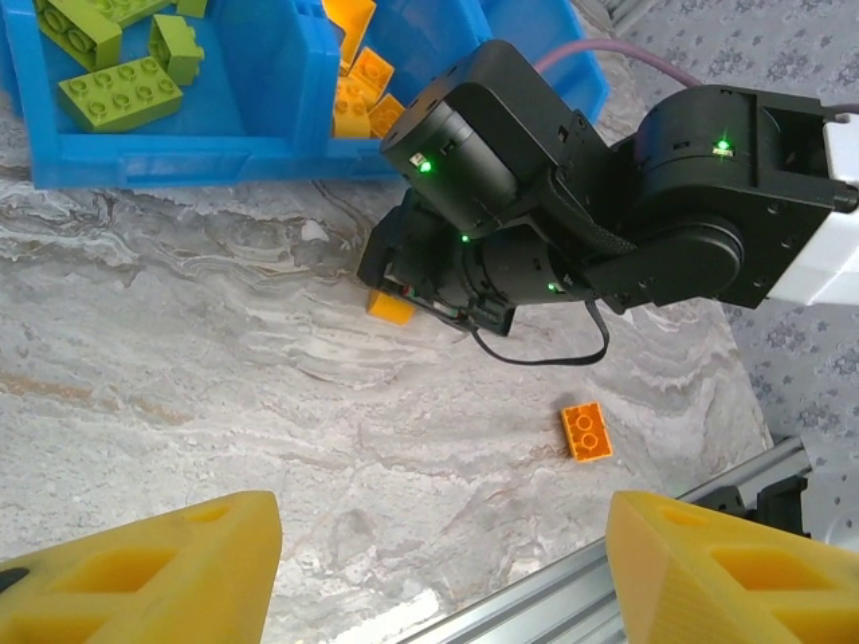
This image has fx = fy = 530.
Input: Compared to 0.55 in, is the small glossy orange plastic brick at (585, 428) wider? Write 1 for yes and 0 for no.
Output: 1
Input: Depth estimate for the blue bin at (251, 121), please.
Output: 14.8 in
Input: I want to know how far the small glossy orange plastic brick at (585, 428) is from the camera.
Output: 18.2 in
